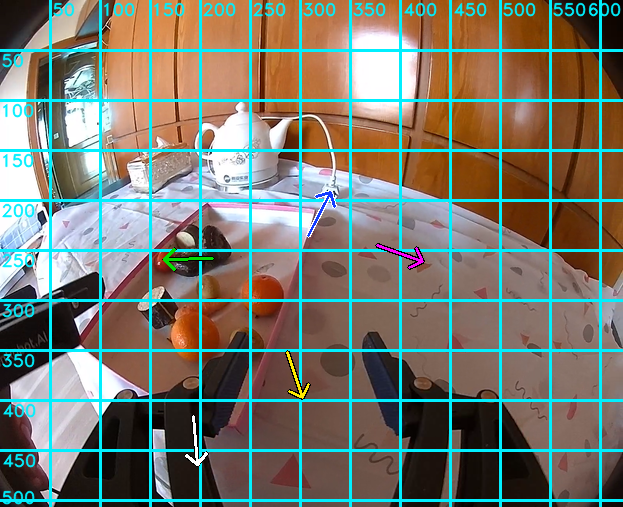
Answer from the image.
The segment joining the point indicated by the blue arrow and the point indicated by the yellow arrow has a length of 14.6 inches.
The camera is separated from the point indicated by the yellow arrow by 6.5 inches.
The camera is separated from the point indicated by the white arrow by 1.6 inches.
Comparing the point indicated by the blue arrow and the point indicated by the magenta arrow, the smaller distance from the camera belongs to the point indicated by the magenta arrow.
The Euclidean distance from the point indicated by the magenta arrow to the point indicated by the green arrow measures 13.6 inches.
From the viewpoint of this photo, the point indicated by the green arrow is 10.0 inches away.
